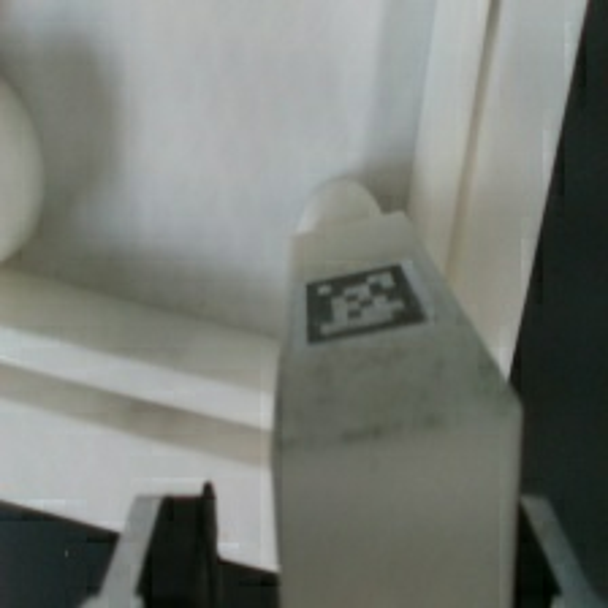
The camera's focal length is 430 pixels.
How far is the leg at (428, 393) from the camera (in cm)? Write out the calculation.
Real span ≈ 3.2 cm
Endpoints: (278, 393), (511, 393)
Span in the image = 511 - 278 = 233 px
Depth = focal length × real span / span in the image = 430 × 3.2 / 233 = 5.9 cm
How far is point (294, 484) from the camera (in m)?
0.06
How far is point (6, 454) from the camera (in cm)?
13.3
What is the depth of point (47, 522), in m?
0.17
